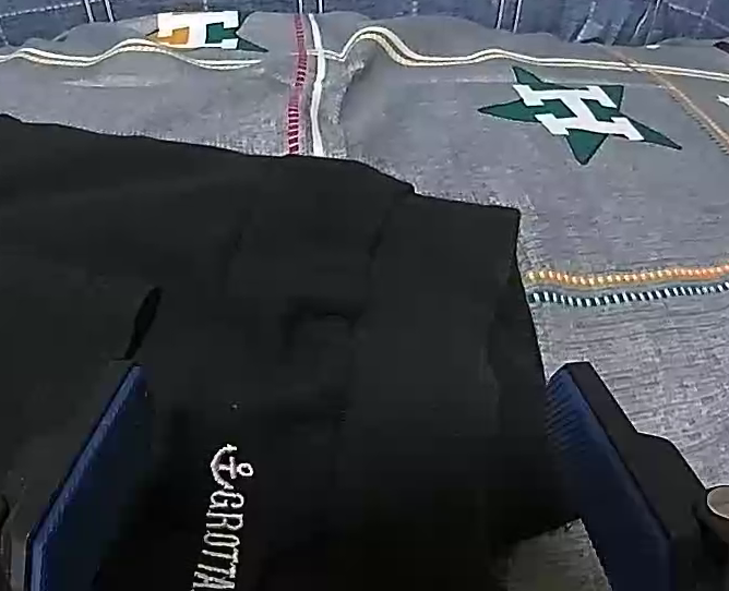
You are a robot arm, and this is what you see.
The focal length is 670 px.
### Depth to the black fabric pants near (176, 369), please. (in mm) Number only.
155

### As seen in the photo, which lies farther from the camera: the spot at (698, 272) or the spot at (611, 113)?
spot at (611, 113)

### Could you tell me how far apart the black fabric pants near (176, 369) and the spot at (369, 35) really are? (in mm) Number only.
283

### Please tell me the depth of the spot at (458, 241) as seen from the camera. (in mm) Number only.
198

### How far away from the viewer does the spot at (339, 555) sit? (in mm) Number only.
131

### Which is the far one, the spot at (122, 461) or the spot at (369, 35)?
spot at (369, 35)

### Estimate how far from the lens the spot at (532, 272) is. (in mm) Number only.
247

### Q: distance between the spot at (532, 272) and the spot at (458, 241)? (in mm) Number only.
60

